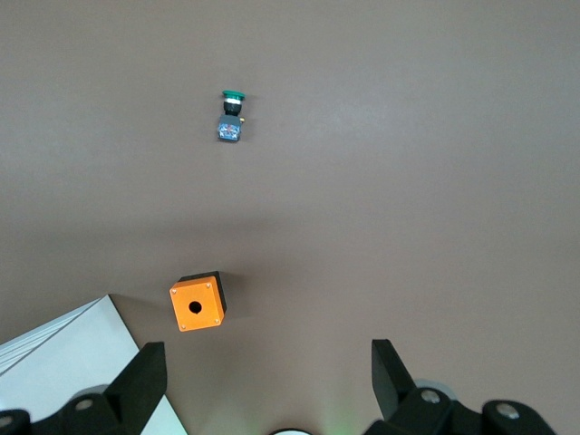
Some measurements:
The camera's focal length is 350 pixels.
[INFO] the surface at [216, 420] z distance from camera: 69.3 cm
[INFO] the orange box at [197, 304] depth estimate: 59.4 cm
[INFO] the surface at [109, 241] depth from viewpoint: 63.0 cm
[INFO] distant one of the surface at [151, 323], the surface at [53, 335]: the surface at [151, 323]
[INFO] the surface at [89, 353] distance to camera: 53.0 cm
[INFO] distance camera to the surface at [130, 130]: 59.9 cm
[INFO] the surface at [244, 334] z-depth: 66.3 cm
